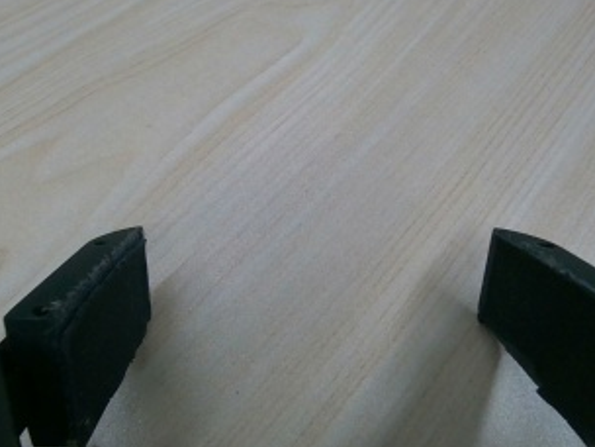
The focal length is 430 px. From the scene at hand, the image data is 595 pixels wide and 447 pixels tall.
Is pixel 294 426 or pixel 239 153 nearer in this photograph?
pixel 294 426

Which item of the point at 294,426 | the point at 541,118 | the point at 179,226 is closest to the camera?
the point at 294,426

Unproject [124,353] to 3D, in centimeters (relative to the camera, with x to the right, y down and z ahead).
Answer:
(-3.2, 2.4, 7.6)

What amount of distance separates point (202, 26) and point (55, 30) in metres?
0.053

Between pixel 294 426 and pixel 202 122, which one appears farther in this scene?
pixel 202 122

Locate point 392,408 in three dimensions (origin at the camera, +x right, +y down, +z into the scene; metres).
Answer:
(0.021, 0.041, 0.095)

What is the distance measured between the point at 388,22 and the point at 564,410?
134mm

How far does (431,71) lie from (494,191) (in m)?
0.048

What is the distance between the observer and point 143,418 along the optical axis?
9.1 cm

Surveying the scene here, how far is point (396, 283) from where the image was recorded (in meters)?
0.109

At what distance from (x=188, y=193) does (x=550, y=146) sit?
109 mm

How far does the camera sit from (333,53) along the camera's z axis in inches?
5.79

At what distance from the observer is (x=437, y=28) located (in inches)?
6.14

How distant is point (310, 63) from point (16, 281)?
11.0 centimetres

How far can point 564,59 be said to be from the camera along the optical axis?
15.1cm

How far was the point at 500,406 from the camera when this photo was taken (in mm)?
96

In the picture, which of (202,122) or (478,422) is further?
(202,122)

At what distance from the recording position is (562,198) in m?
0.123

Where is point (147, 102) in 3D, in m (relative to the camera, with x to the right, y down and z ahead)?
(-0.048, -0.038, 0.133)

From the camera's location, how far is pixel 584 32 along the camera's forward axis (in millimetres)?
158

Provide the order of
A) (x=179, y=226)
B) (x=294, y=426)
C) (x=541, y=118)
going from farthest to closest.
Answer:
(x=541, y=118), (x=179, y=226), (x=294, y=426)

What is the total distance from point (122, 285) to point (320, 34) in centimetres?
11.6

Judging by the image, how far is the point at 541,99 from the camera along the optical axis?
5.56 inches
